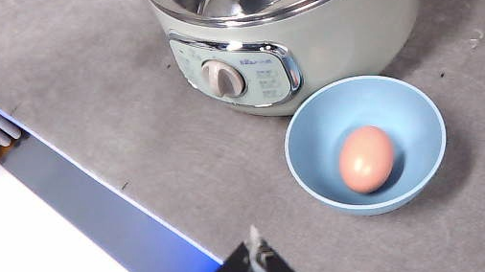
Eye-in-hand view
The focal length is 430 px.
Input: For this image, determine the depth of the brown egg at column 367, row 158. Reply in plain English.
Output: The range from the camera to the brown egg at column 367, row 158 is 0.344 meters.
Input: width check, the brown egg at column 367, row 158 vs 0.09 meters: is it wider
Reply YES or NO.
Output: NO
